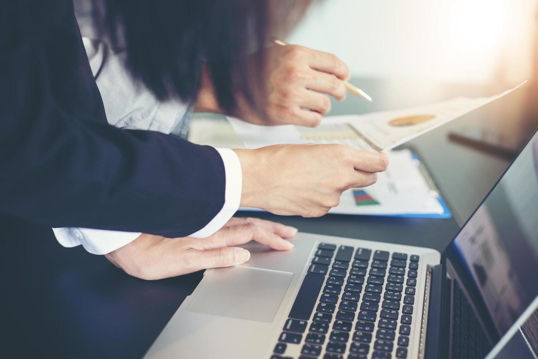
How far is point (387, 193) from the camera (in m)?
0.772
